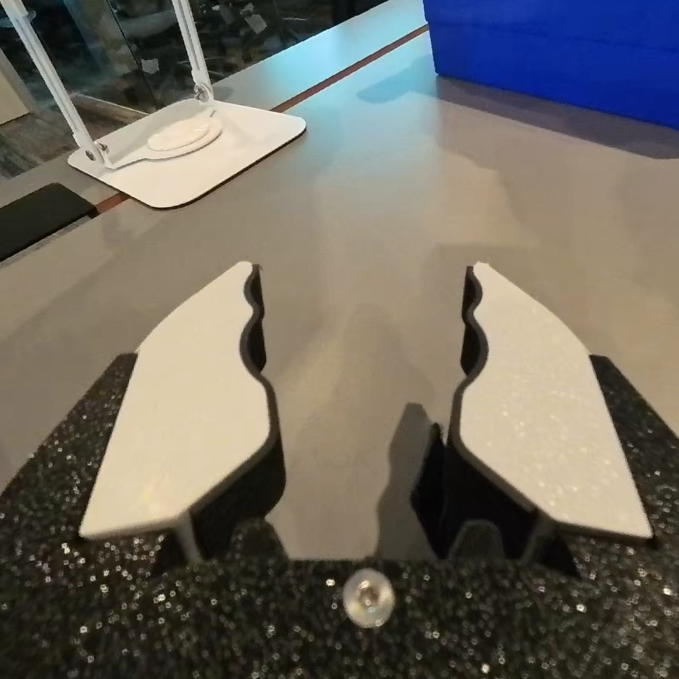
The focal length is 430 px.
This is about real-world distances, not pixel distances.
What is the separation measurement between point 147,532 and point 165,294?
0.23 m

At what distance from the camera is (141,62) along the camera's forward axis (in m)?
2.62

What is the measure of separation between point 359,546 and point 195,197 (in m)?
0.29

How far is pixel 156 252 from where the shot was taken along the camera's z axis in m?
0.31

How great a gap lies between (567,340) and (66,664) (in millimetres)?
94

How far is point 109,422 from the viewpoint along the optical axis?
0.260 feet

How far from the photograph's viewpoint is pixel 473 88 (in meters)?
0.39

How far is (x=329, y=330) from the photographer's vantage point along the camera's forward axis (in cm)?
22.8

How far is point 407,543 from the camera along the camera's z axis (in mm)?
157

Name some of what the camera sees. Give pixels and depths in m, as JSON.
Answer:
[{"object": "bare grey table", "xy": [462, 204], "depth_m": 0.274}, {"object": "blue bin", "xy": [631, 41], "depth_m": 0.261}, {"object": "white stand", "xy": [188, 148], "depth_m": 0.398}]

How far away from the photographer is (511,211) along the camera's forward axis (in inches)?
10.18

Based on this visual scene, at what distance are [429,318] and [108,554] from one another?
0.18 metres

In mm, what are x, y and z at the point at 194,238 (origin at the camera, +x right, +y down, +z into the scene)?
(-102, -75, 310)

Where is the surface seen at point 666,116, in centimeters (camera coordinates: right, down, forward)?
(23.1, -15.8, 27.8)

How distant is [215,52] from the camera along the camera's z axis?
307.2cm
